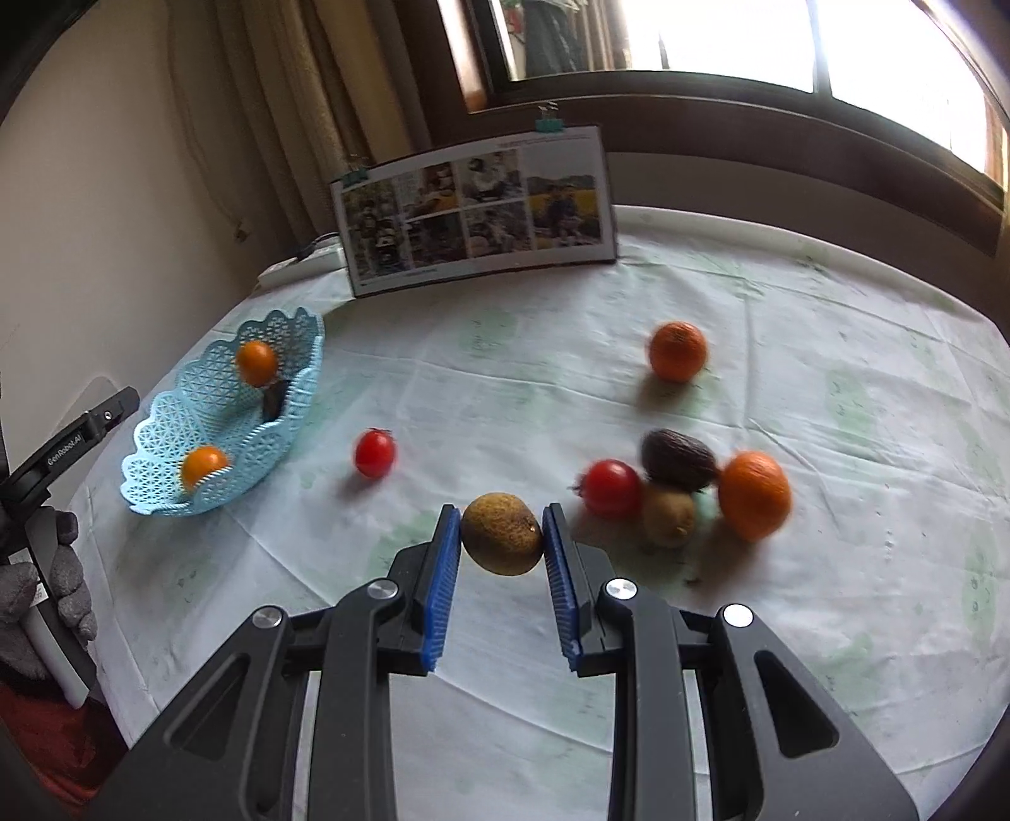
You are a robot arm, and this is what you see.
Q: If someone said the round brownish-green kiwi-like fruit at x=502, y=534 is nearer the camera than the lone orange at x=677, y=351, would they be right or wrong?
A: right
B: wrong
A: A: right
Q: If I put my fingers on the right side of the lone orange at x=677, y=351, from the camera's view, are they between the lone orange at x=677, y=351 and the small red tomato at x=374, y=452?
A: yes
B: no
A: B: no
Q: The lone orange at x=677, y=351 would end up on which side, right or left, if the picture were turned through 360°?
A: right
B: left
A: A: right
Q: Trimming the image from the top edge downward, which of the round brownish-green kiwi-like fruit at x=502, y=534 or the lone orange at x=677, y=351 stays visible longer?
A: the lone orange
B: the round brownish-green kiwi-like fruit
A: B: the round brownish-green kiwi-like fruit
